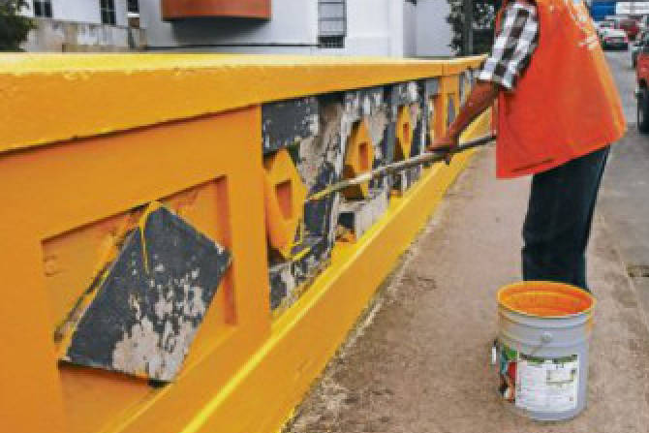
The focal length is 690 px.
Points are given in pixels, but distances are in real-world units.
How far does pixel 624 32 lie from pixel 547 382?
46701 millimetres

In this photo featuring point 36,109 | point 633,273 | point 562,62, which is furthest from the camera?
point 633,273

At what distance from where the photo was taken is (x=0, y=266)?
1318 millimetres

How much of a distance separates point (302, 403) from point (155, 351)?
3.48 ft

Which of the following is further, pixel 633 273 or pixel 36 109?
pixel 633 273

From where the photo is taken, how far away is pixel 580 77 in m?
2.77

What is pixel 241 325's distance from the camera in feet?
7.53

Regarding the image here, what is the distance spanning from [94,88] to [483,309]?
2664 mm

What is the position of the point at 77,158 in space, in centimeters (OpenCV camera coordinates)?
(-50, -12, 149)

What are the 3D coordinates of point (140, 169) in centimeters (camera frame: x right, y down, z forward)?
(-43, -12, 171)

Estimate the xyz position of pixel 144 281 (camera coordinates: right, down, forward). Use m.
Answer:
(-0.44, 0.16, 1.78)

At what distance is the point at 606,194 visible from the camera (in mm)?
6701

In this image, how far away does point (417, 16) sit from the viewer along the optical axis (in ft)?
98.9

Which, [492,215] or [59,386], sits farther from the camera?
[492,215]

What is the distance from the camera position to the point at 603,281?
3967 mm

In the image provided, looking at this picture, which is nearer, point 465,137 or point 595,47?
point 595,47

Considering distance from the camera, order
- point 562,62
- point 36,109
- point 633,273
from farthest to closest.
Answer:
point 633,273 → point 562,62 → point 36,109

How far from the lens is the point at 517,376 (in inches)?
101

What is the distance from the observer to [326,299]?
9.98ft

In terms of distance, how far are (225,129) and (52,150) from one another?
0.75 metres

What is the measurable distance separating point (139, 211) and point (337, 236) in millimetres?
2011

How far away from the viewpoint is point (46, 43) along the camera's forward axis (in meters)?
24.2

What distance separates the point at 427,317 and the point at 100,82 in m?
2.44
